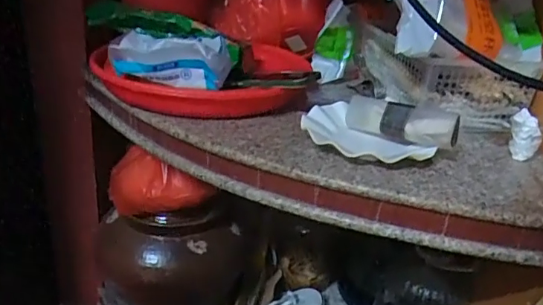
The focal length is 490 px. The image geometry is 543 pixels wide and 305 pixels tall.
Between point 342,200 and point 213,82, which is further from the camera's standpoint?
point 213,82

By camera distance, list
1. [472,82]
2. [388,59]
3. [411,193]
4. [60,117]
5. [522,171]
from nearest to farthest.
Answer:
[411,193]
[522,171]
[472,82]
[388,59]
[60,117]

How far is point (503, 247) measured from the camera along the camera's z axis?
0.550 meters

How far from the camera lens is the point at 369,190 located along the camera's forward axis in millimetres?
566

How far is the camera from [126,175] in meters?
0.844

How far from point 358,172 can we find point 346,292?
633 millimetres

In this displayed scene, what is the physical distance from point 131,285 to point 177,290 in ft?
0.304

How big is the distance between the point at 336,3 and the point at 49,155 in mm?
612

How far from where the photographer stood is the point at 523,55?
74.6 centimetres

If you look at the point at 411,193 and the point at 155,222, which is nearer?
the point at 411,193

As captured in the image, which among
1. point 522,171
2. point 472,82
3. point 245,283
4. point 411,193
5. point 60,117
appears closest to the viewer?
point 411,193

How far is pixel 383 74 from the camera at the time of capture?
0.848m

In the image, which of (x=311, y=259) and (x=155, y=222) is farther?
(x=311, y=259)

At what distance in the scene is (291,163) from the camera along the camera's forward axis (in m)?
0.600

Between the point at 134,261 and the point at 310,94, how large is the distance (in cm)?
43.4

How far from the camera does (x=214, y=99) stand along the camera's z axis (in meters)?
0.658

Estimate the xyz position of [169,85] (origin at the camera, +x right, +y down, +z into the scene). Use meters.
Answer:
(-0.139, -0.092, 0.671)

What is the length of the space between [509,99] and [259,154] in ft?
1.296

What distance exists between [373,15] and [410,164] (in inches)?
14.75

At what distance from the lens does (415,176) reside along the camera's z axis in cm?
59.9

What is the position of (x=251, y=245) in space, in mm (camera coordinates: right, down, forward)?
(-42, 191, 1004)

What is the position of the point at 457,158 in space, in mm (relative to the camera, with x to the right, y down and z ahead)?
(248, 8, 656)

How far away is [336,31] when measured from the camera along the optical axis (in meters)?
0.875
